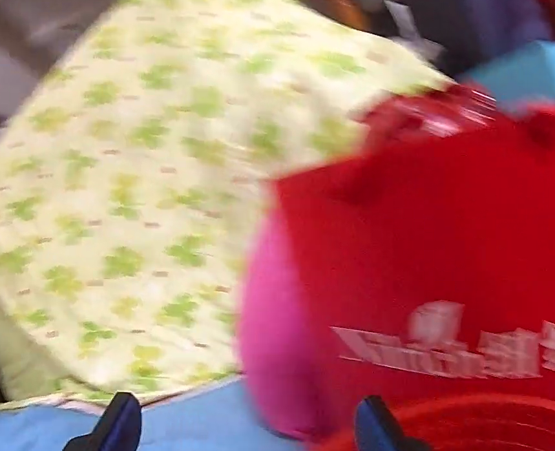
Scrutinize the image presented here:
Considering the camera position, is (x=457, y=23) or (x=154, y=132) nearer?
(x=457, y=23)

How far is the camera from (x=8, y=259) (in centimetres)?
102.2

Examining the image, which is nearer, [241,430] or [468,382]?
[468,382]

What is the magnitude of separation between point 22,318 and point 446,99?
43.73 inches

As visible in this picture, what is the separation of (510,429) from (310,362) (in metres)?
0.292

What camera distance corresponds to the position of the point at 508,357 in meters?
0.233

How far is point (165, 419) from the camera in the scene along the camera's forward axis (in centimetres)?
66.5

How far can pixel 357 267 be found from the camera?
30.1 centimetres

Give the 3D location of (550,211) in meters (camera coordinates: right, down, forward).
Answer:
(0.169, -0.016, 0.204)

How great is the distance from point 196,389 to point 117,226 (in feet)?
1.759

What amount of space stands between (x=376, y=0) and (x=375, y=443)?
1677mm

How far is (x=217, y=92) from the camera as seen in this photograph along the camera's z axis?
910 mm

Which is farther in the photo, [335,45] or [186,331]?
[186,331]

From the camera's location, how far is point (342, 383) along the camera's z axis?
13.91 inches

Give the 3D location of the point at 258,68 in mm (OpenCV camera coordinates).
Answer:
(-36, -340, 809)

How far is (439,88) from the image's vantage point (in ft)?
1.572

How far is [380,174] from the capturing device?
0.257m

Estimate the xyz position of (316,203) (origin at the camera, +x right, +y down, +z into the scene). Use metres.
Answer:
(0.031, -0.018, 0.315)

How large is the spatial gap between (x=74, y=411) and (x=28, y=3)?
10.214 feet

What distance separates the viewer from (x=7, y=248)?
1032 millimetres

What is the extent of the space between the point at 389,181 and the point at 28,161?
1.224 metres

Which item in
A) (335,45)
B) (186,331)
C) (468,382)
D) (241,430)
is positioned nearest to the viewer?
(468,382)

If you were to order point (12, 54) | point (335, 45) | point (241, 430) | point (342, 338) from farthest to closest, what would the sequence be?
point (12, 54)
point (335, 45)
point (241, 430)
point (342, 338)
